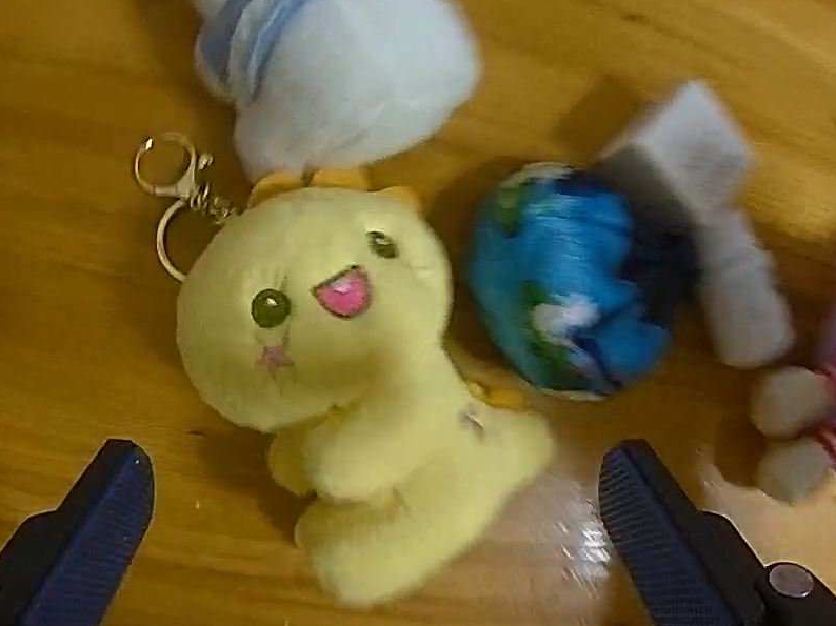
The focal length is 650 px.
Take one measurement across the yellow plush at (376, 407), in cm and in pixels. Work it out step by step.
Real span ~ 11.4 cm
Edges: (247, 203), (466, 549)
Span in the image = sqrt((466 - 247)**2 + (549 - 203)**2) = 409 px
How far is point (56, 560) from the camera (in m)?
0.075
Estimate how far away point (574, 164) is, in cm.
22.6
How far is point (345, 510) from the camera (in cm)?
17.1
